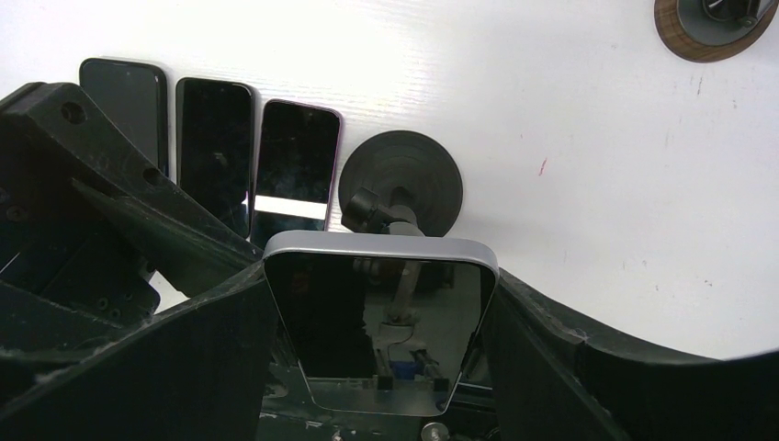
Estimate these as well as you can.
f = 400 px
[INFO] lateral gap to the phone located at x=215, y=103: left: 15.0 cm
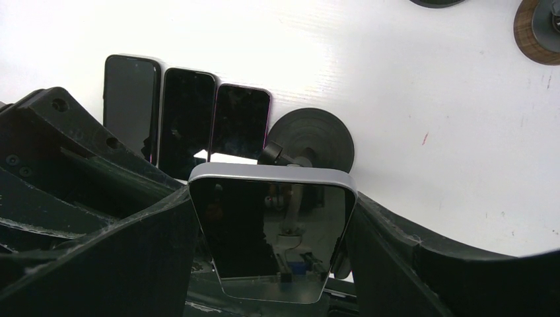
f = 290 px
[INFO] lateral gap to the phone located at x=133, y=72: left: 18.7 cm
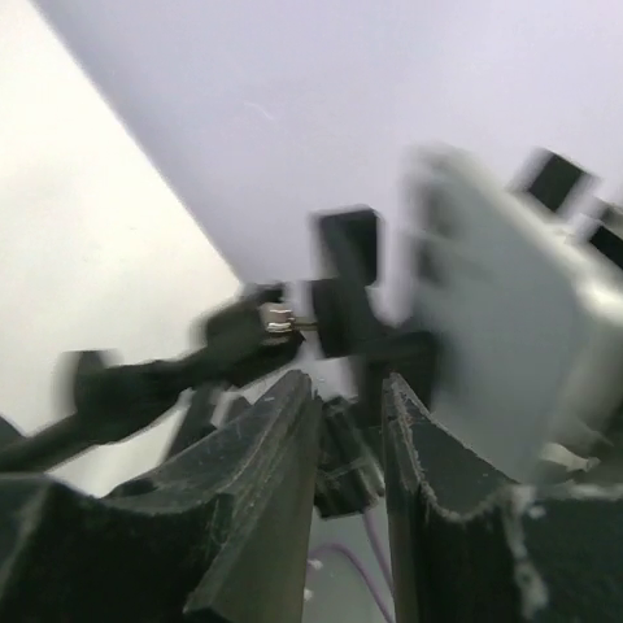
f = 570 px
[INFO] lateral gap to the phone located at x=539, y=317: right: 4.4 cm
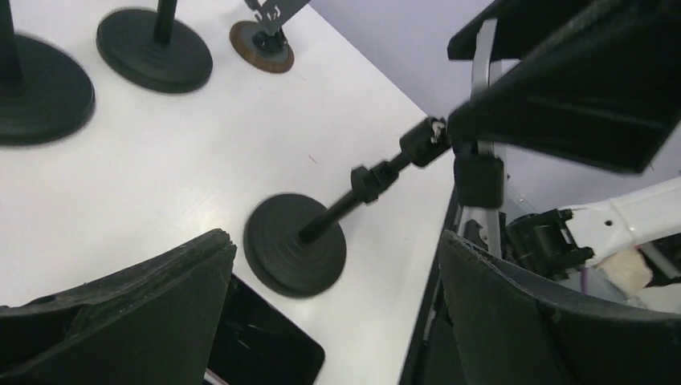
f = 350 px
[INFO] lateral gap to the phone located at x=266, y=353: left: 6.1 cm
